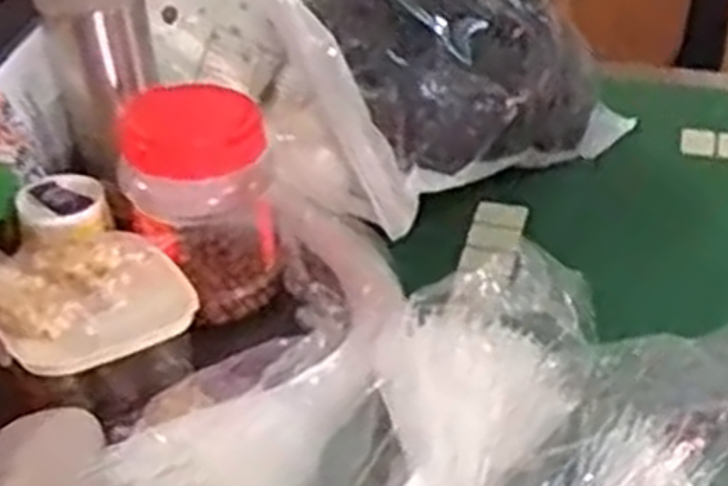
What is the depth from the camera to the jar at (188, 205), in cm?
74.1
